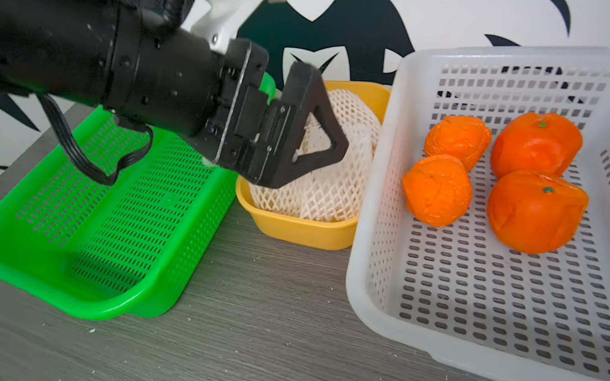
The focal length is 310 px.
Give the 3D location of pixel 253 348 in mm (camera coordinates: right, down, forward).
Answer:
(-55, 153, 303)

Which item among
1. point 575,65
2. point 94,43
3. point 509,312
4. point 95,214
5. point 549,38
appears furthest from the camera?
point 549,38

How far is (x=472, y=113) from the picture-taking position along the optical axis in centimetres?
43.1

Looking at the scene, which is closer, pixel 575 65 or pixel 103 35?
pixel 103 35

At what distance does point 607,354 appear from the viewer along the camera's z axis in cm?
27.2

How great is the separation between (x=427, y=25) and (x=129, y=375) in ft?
1.891

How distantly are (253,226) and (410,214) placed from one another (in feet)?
0.646

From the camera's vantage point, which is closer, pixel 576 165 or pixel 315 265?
pixel 315 265

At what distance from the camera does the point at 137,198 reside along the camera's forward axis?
46.0 cm

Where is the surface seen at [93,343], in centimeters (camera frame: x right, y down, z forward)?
(-24.6, 16.6, 32.2)

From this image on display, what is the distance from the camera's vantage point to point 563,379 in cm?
17.6

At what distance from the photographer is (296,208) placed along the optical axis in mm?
343

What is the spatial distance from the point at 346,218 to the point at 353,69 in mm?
324

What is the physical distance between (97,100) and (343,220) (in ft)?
0.777

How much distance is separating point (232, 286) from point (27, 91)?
264 mm

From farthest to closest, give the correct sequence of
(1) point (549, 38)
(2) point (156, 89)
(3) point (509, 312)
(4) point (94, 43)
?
(1) point (549, 38), (3) point (509, 312), (2) point (156, 89), (4) point (94, 43)

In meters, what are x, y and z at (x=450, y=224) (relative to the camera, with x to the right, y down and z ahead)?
(0.166, 0.039, 0.373)

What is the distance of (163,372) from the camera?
0.294m

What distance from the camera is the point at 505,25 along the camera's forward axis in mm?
467

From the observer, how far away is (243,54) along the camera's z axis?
172 millimetres

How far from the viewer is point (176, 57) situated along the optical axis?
6.62 inches

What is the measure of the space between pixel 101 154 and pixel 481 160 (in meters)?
0.526

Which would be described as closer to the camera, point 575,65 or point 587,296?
point 587,296
